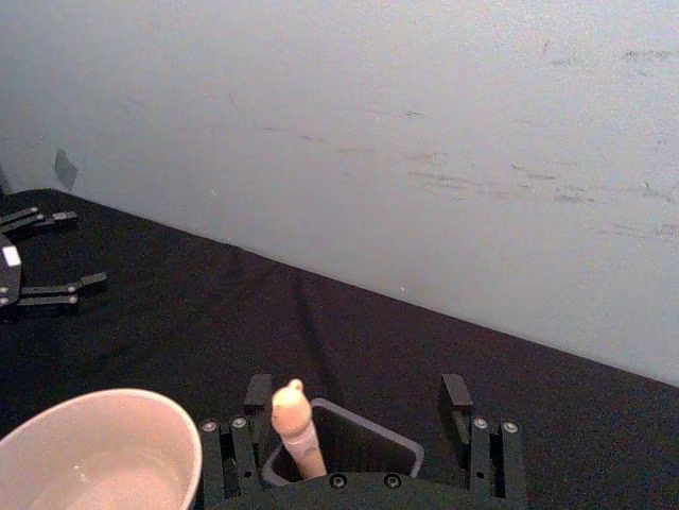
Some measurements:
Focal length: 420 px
Question: Tell me which of point 197,417 and point 451,283 is more distant from the lens.
Answer: point 451,283

Question: Depth estimate for point 122,163, please. In inches, please.
Answer: 25.3in

Question: How far does the camera sit from point 624,415? In inches, please.
Answer: 14.7in

Question: When you look at this picture and think about how far things are from the camera, which would you say is nearer, point 453,258 or point 676,188?
Answer: point 676,188

Question: Check whether the distance from the camera to point 520,21 exceeds 11in.
Answer: yes

Question: How far do you reckon point 676,188 is from point 624,415? In inches, please.
Answer: 8.0in

Question: If you measured straight from point 197,417 to point 520,21 with a ruler, what would you get? In inches, please.
Answer: 16.8in

